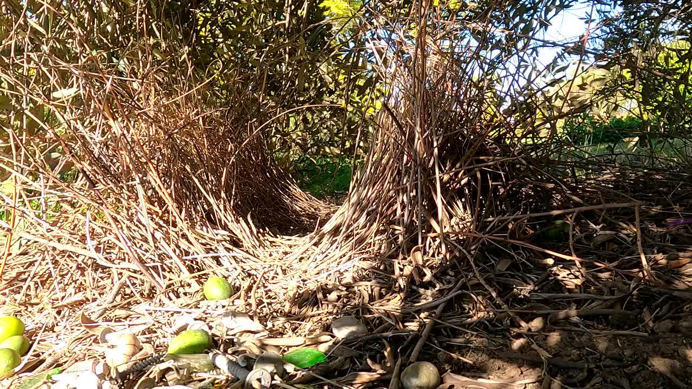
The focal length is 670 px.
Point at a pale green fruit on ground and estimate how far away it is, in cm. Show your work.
Location: (190, 342)
Edges: (168, 347), (211, 339)
Size in the image = √((211 - 168)² + (347 - 339)²) = 44 px
Physical size ≈ 4.6 cm
Depth = focal length · physical size / size in the image = 670 · 4.6 / 44 = 70.0 cm
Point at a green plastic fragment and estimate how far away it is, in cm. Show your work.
Location: (304, 357)
Edges: (281, 357), (326, 357)
Size in the image = 326 - 281 = 45 px
Physical size ≈ 4.6 cm
Depth = focal length · physical size / size in the image = 670 · 4.6 / 45 = 68.5 cm
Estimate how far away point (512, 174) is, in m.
0.923
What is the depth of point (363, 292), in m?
0.806
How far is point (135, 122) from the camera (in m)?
1.009
